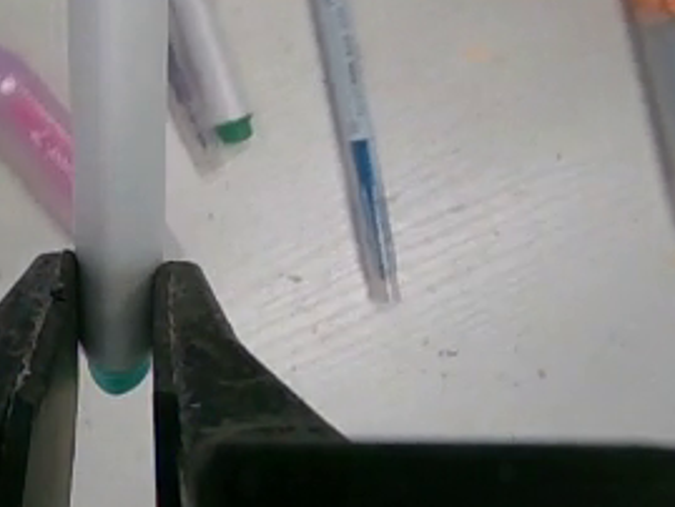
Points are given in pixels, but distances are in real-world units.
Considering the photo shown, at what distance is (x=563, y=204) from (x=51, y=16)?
0.178 meters

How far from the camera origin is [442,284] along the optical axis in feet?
1.100

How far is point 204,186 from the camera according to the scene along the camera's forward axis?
0.310 meters

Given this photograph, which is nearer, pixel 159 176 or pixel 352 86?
pixel 159 176

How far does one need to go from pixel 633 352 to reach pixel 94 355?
251 mm

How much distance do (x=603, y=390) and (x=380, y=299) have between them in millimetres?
84

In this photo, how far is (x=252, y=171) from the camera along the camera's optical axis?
1.030 ft

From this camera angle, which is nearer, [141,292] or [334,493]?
[334,493]

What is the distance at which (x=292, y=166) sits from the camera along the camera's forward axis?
0.317 metres

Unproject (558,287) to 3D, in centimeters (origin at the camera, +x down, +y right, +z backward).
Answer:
(1.0, 7.1, -34.6)

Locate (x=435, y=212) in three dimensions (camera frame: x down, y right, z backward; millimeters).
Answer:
(-14, 31, -332)

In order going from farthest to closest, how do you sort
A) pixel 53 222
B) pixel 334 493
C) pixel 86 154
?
pixel 53 222
pixel 86 154
pixel 334 493

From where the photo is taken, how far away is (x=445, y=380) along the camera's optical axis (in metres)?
0.339

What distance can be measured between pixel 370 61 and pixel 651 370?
0.142 meters

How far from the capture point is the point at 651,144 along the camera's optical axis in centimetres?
35.0

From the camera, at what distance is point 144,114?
0.125m

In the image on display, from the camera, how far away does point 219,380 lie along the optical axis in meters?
0.097

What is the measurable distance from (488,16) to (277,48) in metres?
0.071

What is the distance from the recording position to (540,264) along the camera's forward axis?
34.4cm

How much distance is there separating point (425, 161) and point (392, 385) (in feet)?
0.241

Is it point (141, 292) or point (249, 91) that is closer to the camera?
point (141, 292)

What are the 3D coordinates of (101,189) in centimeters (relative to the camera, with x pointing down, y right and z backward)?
(-0.9, -3.2, -13.0)

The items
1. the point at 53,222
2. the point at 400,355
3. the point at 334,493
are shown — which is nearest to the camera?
the point at 334,493
